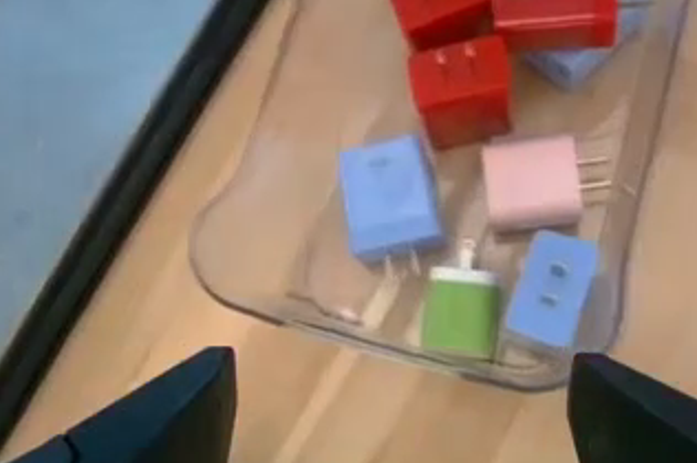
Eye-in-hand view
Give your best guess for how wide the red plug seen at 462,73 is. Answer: That'd be about 4.5 cm.
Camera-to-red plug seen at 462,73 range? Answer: The red plug seen at 462,73 sits about 32.9 cm away.
